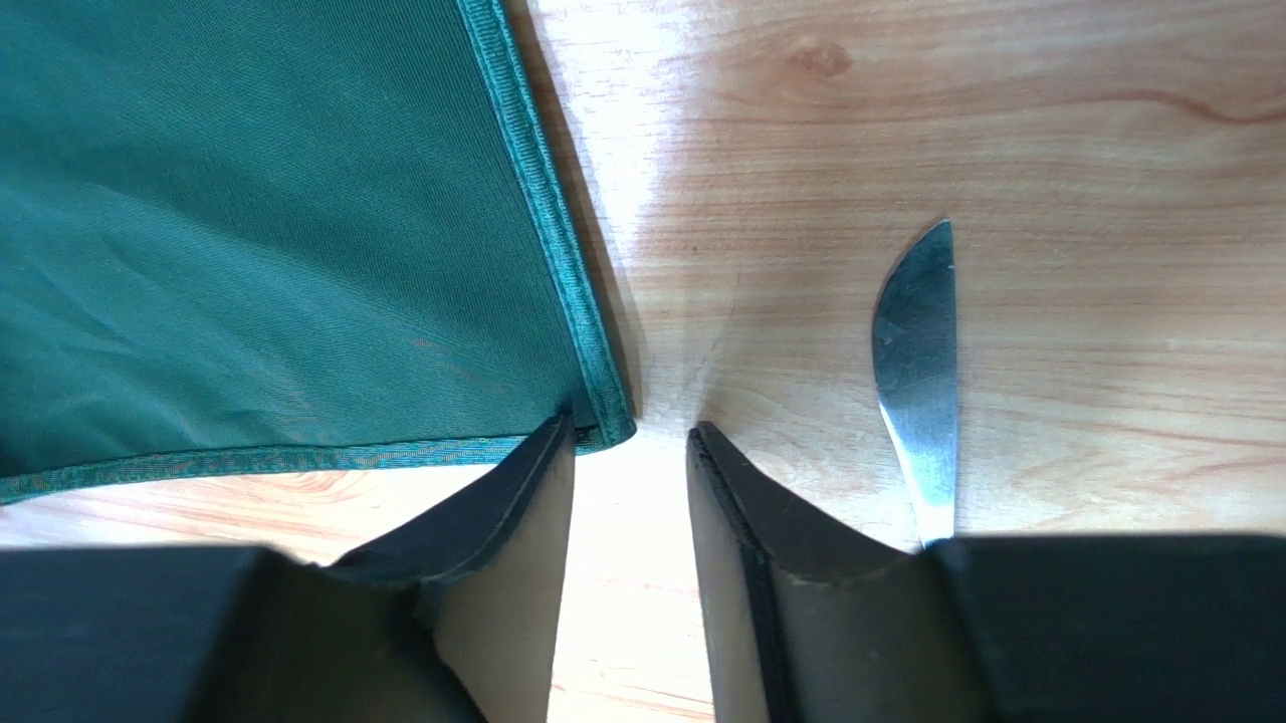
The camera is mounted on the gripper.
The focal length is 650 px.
Looking at the knife at pixel (912, 329), how wide is it (centimeters)? Digits only.
=> 1.5
Tell me the distance from the camera to the knife at pixel (912, 329). Give it in centimeters. Digits only.
=> 12.3
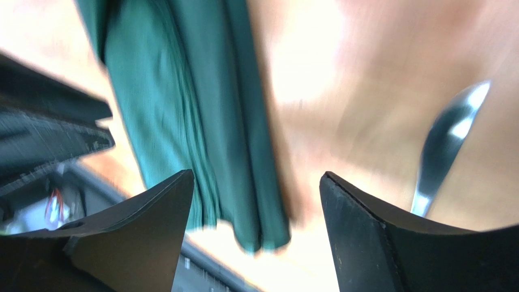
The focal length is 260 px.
Tell me the distance from the camera to the utensil at pixel (455, 120). Give it in centimeters. Digits only.
=> 12.4
